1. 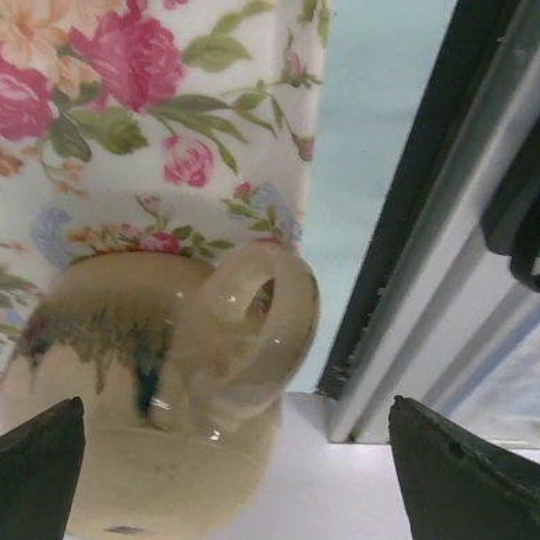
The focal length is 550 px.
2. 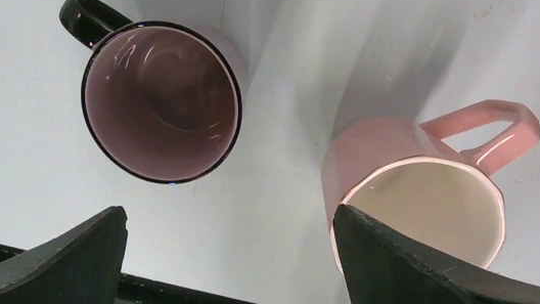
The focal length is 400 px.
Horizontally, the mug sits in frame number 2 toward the left.
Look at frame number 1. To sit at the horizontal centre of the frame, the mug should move right.
